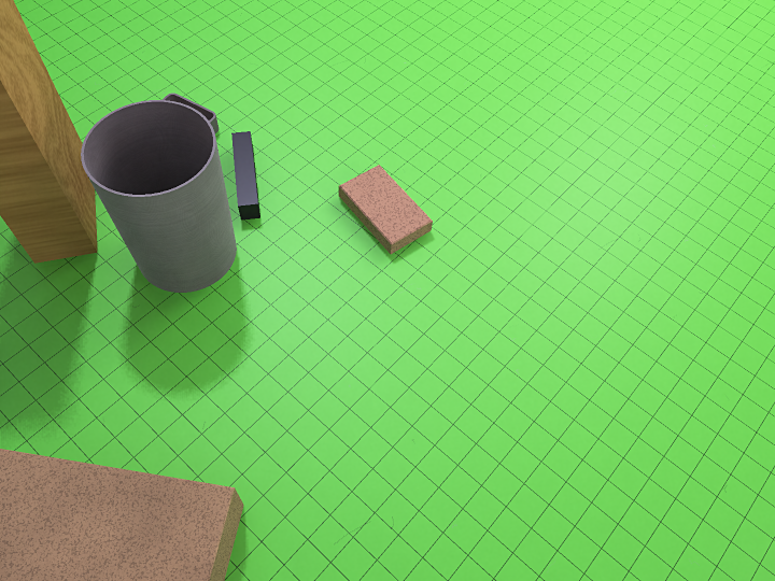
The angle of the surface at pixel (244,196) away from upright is 90 deg.
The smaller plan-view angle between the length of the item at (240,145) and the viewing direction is 15 deg.
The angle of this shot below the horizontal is 58 deg.
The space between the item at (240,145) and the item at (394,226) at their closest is 53 mm.
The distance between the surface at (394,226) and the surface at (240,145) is 121 mm.
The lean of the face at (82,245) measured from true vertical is 0 deg.
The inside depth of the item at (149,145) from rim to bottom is 90 mm.
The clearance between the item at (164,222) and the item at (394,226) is 74 mm.
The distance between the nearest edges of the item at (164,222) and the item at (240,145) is 9 mm.
